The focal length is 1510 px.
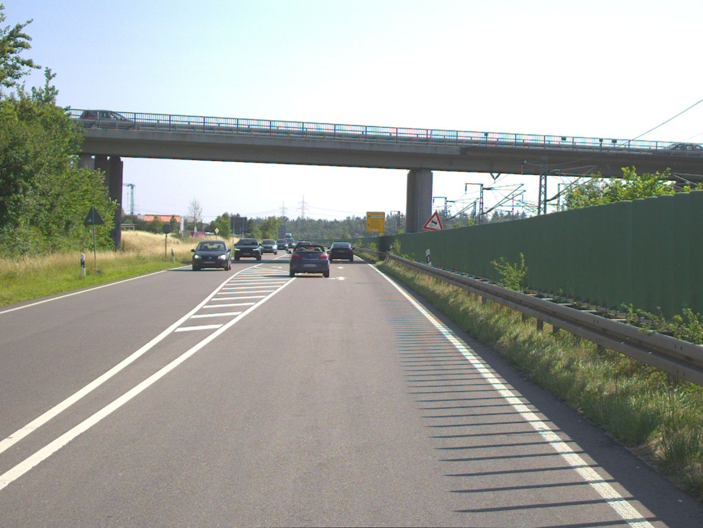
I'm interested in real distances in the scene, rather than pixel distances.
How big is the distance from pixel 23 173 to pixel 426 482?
49349 millimetres

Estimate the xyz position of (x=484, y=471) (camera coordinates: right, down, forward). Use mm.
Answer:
(919, 1414, 10350)

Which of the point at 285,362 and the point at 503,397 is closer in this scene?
the point at 503,397

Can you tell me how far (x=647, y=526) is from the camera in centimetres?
834

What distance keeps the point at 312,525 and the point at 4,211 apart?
50269 millimetres

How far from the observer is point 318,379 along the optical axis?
1722cm

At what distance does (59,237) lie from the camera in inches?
2698

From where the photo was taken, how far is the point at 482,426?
12820 millimetres

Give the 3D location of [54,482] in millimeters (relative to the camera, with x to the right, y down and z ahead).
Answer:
(-1883, 1376, 9590)

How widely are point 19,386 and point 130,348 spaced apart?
18.1ft

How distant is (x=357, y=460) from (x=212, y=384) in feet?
18.6

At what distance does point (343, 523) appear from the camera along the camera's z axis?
8266mm

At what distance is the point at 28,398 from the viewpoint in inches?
578

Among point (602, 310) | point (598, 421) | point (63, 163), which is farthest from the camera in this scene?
point (63, 163)

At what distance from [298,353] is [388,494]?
11596 millimetres

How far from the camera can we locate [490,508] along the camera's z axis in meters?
8.98

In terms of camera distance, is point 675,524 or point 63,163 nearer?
point 675,524

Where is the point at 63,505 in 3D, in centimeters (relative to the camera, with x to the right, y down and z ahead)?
(-168, 140, 882)

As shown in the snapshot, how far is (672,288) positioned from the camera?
1405 centimetres

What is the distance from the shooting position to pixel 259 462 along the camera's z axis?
415 inches

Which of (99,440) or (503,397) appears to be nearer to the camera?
(99,440)

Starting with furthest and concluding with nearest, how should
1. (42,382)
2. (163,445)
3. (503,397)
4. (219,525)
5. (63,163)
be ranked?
(63,163)
(42,382)
(503,397)
(163,445)
(219,525)

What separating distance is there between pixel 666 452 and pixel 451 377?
6514 mm
